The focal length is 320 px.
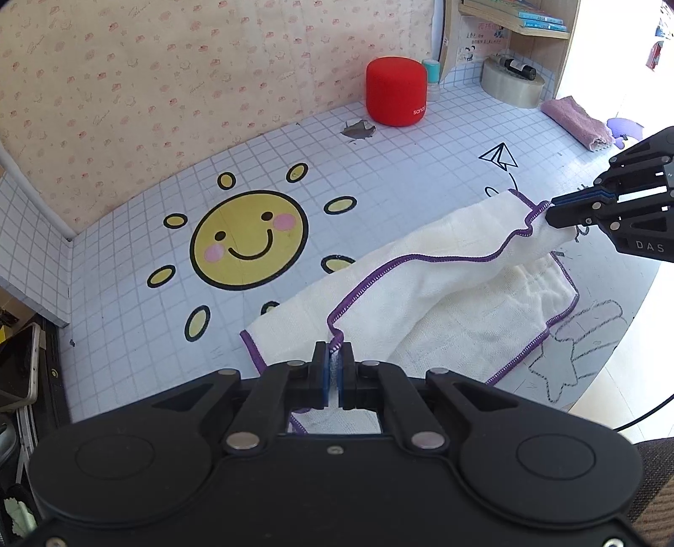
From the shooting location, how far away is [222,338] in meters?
0.234

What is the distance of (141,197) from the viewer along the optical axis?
1.096 feet

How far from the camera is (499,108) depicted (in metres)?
0.386

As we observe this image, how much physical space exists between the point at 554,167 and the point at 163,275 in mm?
473

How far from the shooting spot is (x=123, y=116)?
0.250 metres

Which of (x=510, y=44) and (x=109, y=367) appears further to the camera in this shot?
(x=510, y=44)

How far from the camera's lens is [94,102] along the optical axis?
0.704 feet

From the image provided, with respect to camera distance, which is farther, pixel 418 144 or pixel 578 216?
pixel 418 144

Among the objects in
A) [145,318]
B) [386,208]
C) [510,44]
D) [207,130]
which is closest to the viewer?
[145,318]

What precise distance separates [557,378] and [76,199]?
1.768 feet

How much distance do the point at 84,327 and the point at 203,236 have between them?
16.4 centimetres

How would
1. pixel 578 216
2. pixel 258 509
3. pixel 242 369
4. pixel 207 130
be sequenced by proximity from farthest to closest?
1. pixel 207 130
2. pixel 242 369
3. pixel 578 216
4. pixel 258 509

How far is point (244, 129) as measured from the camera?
0.359m

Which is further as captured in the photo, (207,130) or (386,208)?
(207,130)

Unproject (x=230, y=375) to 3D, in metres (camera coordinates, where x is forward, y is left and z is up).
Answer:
(0.092, 0.033, -0.031)

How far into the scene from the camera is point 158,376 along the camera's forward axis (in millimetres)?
218

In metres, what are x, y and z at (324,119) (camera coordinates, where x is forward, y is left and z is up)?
(0.382, 0.012, 0.210)

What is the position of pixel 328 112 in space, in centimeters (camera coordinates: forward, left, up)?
(39.2, 0.8, 22.5)

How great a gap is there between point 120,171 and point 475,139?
444 millimetres

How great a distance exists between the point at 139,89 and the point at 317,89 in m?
0.225

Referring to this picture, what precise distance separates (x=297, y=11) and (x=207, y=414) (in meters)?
0.377

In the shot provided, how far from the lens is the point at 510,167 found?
31.6 centimetres

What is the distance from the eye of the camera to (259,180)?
1.069 ft
